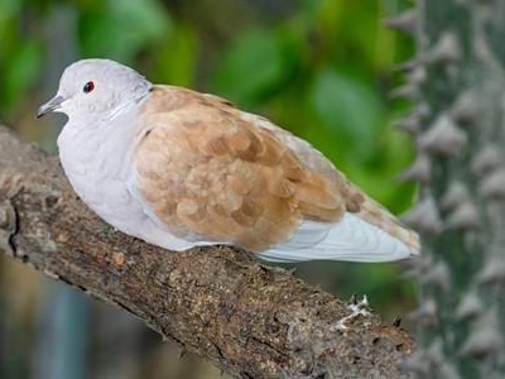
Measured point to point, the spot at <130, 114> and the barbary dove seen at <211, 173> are 0.078 m apart.
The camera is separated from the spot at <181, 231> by 0.982 m.
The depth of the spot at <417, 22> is 0.663 m.
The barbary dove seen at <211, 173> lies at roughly 0.973 m from the camera.
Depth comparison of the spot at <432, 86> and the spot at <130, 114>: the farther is the spot at <130, 114>.
